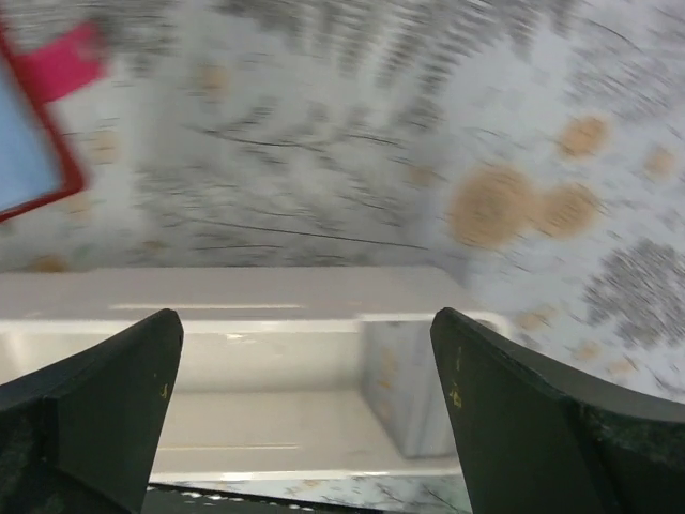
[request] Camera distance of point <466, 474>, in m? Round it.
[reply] Point <466, 474> is at a depth of 0.12m.
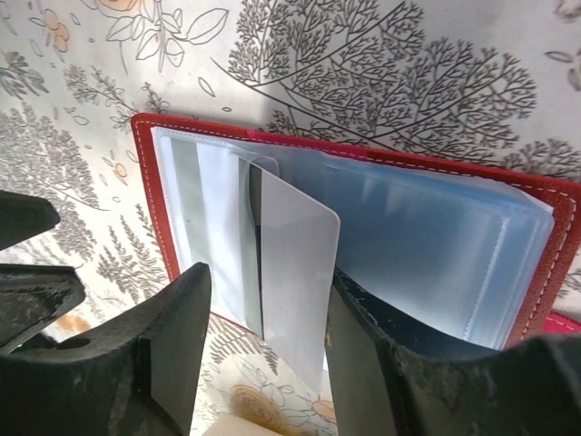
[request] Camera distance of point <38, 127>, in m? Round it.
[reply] Point <38, 127> is at a depth of 0.21m.
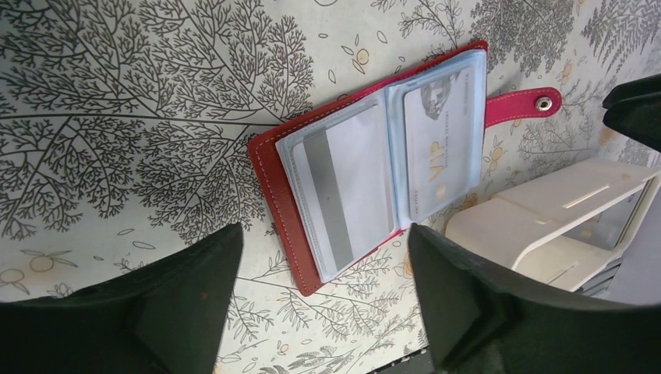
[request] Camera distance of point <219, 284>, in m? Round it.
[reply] Point <219, 284> is at a depth of 0.11m.
